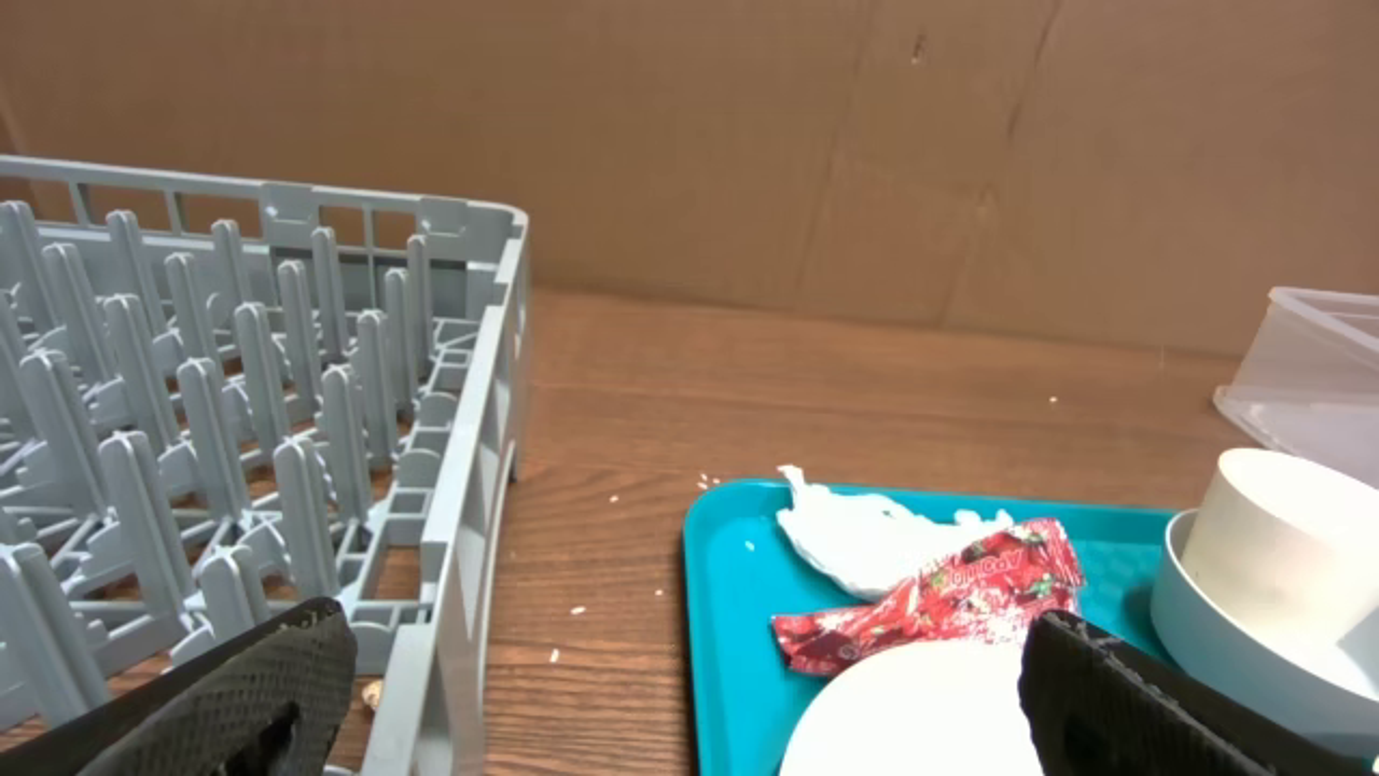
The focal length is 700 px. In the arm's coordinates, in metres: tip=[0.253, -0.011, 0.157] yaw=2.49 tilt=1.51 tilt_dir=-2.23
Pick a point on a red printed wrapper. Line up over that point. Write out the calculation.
Red printed wrapper: at (998, 583)
Spot straight below the gripper: below the picture
Error right in the picture ≈ 0.157 m
Error up in the picture ≈ 0.160 m
Picture right, in the arm's axes = (cos(yaw), sin(yaw)) = (cos(2.49), sin(2.49)) = (-0.795, 0.606)
Picture up, in the arm's axes = (-sin(yaw), cos(yaw)) = (-0.606, -0.795)
Move = error right × picture right + error up × picture up = 0.157 × (-0.795, 0.606) + 0.160 × (-0.606, -0.795) = (-0.222, -0.032) m
Goal = tip + move = (0.253, -0.011) + (-0.222, -0.032) = (0.031, -0.043) m
Length of the move = √((-0.222)² + (-0.032)²) = 0.224 m
Already lined up (within 0.02 m)? 0.224 ≥ 0.02, so no
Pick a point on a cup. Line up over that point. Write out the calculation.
Cup: at (1280, 552)
Spot straight below the gripper: below the picture
Error right in the picture ≈ 0.260 m
Error up in the picture ≈ 0.151 m
Picture right, in the arm's axes = (cos(yaw), sin(yaw)) = (cos(2.49), sin(2.49)) = (-0.795, 0.606)
Picture up, in the arm's axes = (-sin(yaw), cos(yaw)) = (-0.606, -0.795)
Move = error right × picture right + error up × picture up = 0.260 × (-0.795, 0.606) + 0.151 × (-0.606, -0.795) = (-0.298, 0.038) m
Goal = tip + move = (0.253, -0.011) + (-0.298, 0.038) = (-0.045, 0.027) m
Length of the move = √((-0.298)² + 0.038²) = 0.300 m
Already lined up (within 0.02 m)? 0.300 ≥ 0.02, so no
